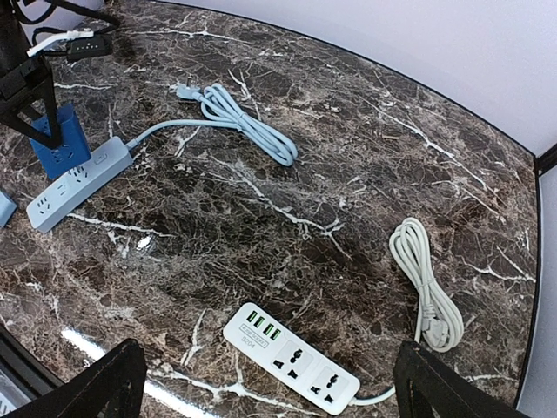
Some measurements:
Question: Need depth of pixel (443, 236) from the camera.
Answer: Its depth is about 0.384 m.

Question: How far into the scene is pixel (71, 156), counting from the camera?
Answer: 0.288 m or so.

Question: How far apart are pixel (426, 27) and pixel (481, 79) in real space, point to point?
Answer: Estimated: 0.154 m.

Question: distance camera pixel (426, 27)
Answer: Looks like 0.424 m.

